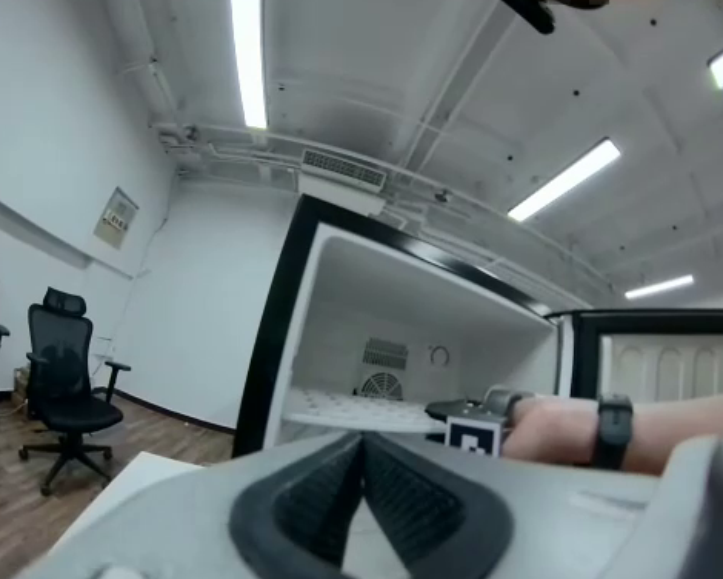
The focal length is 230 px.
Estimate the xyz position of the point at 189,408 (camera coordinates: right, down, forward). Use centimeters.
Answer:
(-206.1, 138.3, 214.2)

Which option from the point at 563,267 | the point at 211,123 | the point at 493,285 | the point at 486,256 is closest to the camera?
the point at 493,285

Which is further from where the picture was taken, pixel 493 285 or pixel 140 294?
pixel 140 294

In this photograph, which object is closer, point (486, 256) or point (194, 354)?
point (194, 354)

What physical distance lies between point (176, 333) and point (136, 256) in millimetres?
1121

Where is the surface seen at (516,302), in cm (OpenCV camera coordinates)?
(20.2, 1.3, 27.6)

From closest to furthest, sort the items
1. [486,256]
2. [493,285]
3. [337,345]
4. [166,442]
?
[493,285]
[337,345]
[166,442]
[486,256]

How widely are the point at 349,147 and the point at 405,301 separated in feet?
9.144

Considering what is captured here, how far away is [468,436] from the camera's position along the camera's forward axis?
6.93 inches

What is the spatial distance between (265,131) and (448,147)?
191.7 cm

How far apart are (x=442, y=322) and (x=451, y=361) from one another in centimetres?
13.8

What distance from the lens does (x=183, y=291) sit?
2.419 meters

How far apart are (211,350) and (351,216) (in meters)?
2.883

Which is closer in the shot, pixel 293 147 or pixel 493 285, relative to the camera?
pixel 493 285

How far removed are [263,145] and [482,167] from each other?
2.494 m

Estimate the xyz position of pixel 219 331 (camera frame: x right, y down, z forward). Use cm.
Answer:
(-168.2, 46.9, 243.3)

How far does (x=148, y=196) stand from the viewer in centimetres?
215.6

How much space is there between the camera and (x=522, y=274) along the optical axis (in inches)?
124.07

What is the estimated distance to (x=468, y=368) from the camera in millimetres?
432

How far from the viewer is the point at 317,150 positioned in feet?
7.306

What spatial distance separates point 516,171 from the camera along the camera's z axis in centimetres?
237.2

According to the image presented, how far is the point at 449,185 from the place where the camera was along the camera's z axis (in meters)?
2.864

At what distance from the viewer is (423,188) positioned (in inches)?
108.98
